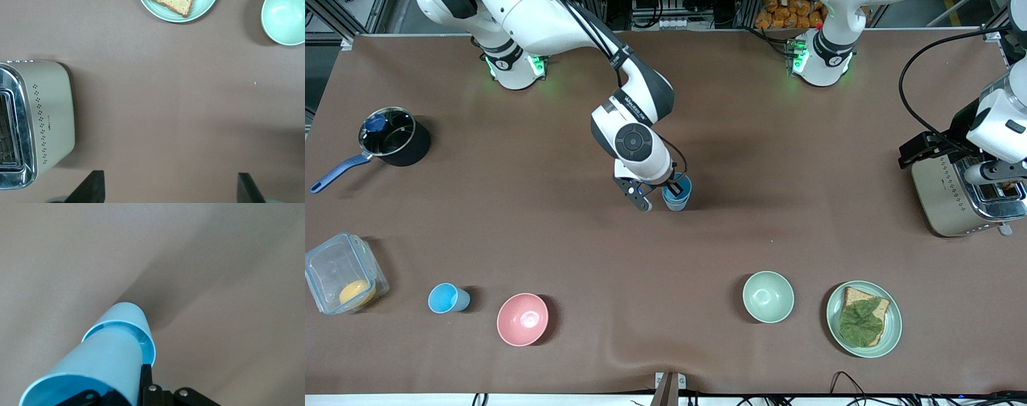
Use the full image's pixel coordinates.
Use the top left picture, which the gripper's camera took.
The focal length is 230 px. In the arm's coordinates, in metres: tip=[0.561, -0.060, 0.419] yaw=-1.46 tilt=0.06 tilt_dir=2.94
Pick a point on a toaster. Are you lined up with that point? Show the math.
Toaster: at (47, 118)
Where the gripper would land: (184, 99)
Error right in the image ≈ -0.283 m
Error up in the image ≈ -0.015 m
Image right, in the arm's axes = (cos(yaw), sin(yaw)) = (cos(-1.46), sin(-1.46)) = (0.111, -0.994)
Image up, in the arm's axes = (-sin(yaw), cos(yaw)) = (0.994, 0.111)
Move = error right · image right + error up · image up = -0.283 · (0.111, -0.994) + (-0.015) · (0.994, 0.111) = (-0.046, 0.280) m
Goal = tip + move = (0.561, -0.060) + (-0.046, 0.280) = (0.515, 0.220) m
Length of the move = √((-0.046)² + 0.280²) = 0.284 m
Lined up (within 0.02 m)? 0.284 ≥ 0.02, so no
